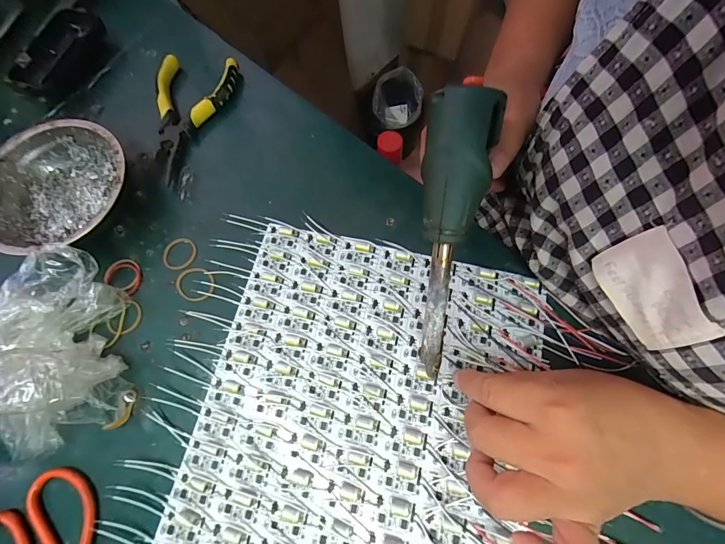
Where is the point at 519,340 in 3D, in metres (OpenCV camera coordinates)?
(0.121, 0.053, 0.261)

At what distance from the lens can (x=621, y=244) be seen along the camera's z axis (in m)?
0.18

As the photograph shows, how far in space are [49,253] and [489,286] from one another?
34.3 centimetres

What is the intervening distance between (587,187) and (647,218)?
3.2 centimetres

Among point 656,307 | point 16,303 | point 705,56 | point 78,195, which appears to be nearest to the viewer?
point 705,56

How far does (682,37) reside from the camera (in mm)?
148

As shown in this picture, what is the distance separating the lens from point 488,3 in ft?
3.33

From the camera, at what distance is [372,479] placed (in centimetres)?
23.7

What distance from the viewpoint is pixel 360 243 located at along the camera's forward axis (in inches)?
11.40

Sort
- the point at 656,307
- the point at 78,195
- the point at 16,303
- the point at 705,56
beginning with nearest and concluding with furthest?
1. the point at 705,56
2. the point at 656,307
3. the point at 16,303
4. the point at 78,195

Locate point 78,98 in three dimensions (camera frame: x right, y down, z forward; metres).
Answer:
(-0.298, -0.182, 0.354)

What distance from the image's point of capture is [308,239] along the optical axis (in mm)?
301

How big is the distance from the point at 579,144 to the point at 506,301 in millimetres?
129

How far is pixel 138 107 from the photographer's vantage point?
1.151ft

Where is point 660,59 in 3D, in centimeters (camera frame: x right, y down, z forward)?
(13.6, -9.7, 15.4)

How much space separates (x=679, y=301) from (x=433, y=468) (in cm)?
17.7

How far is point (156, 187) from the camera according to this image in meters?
0.32

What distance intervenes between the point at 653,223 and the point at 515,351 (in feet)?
0.41

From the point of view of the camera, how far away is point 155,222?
312mm

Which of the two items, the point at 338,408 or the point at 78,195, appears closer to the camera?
the point at 338,408

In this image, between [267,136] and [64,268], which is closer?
[64,268]

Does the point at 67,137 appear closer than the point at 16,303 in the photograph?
No

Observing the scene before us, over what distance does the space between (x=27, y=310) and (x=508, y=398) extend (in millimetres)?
339
